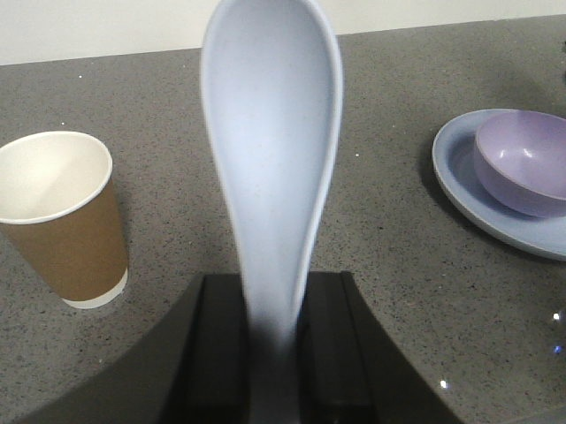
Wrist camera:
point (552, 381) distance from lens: 34.4 centimetres
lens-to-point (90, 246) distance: 31.2 centimetres
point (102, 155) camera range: 32.0 centimetres
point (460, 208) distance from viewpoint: 43.5 centimetres
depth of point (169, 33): 66.4 centimetres
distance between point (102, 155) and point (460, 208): 33.3 centimetres
